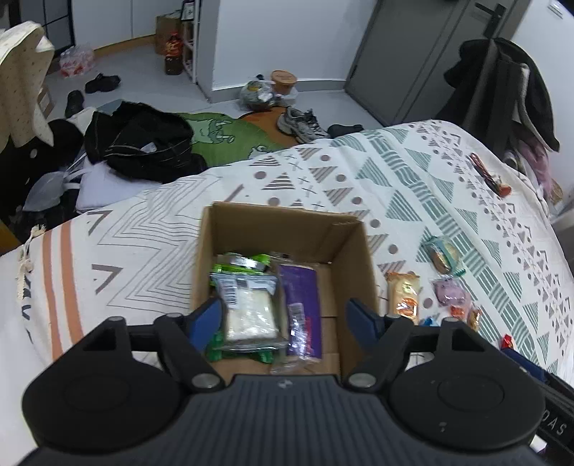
1. For the spot at (221, 397) and the spot at (445, 120), which is farther from the camera?
the spot at (445, 120)
2. How far does the camera sit from the spot at (464, 288)?
about 356mm
3. closer to camera: the spot at (147, 179) or the spot at (319, 120)?
the spot at (147, 179)
